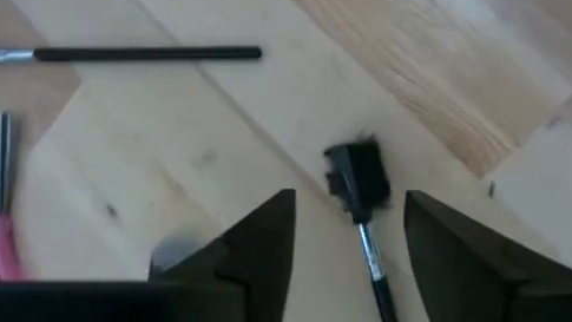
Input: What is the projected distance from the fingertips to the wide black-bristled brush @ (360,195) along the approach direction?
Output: ~27mm
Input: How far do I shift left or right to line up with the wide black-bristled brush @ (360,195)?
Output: 5mm to the right
